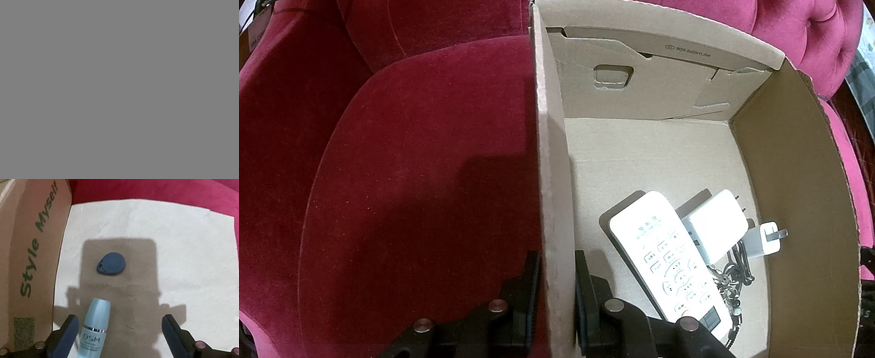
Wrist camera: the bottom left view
Q1. Distance of the small dark blue fob at (111,264) from the lens? Roughly is fine.
A1. 0.16 m.

Q2. Please check if the small dark blue fob at (111,264)'s width goes beyond 0.01 m. Answer yes or no.
A2. yes

Q3. quick check: the paper sheet at (188,248) or the cardboard box at (16,262) closer to cam?
A3. The cardboard box is nearer the lens.

Q4. Could you tell me how far apart the small dark blue fob at (111,264) and the paper sheet at (188,248) really are? Roughly is fine.
A4. Just about 0.10 m.

